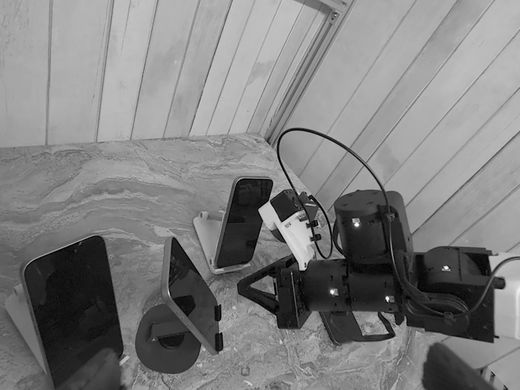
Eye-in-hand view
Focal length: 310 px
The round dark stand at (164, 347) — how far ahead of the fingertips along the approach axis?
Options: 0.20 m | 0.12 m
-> 0.20 m
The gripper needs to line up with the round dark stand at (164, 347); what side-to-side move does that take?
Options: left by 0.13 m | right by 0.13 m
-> left by 0.13 m
